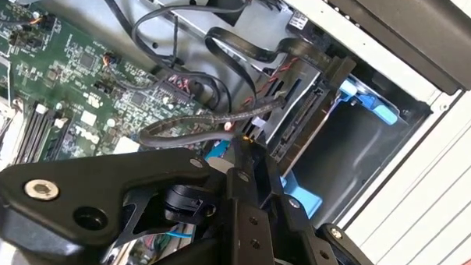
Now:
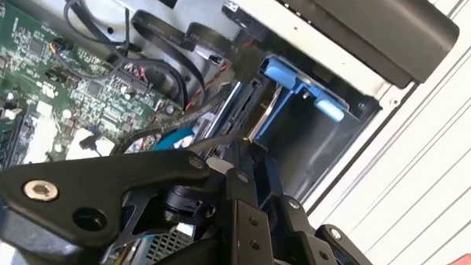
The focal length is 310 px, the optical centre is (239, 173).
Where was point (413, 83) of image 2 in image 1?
[460, 90]
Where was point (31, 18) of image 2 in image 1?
[84, 34]
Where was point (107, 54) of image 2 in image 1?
[151, 67]
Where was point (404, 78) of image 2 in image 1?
[453, 86]
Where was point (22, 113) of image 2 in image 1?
[67, 122]
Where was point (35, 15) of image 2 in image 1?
[88, 32]
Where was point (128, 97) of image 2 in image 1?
[171, 106]
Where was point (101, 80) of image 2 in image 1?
[145, 91]
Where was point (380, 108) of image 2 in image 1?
[431, 112]
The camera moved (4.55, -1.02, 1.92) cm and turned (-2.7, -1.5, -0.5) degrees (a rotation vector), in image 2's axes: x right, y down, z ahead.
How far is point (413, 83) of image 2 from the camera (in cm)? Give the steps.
Same point in image 1: (460, 90)
Lens distortion: small
With the camera's turn undone = (460, 90) rotated by (2.7, 1.5, 0.5) degrees = (477, 74)
Shift in x = 477 - 413 = 64 px
Pixels from centre = 477 - 239 = 238 px
Depth = (focal length × move right - pixels from centre × move ahead) / shift = (310 × 4.55 - 238 × 1.92) / 64 = (1410.5 - 456.96) / 64 = 953.54 / 64 = 14.9 cm
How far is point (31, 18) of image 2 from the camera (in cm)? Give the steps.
Same point in image 1: (84, 34)
Lens distortion: small
With the camera's turn undone = (84, 34) rotated by (2.7, 1.5, 0.5) degrees = (92, 17)
Shift in x = 92 - 31 = 61 px
Pixels from centre = 92 - 239 = -147 px
Depth = (focal length × move right - pixels from centre × move ahead) / shift = (310 × 4.55 - (-147) × 1.92) / 61 = (1410.5 - (-282.24)) / 61 = 1692.74 / 61 = 27.7 cm
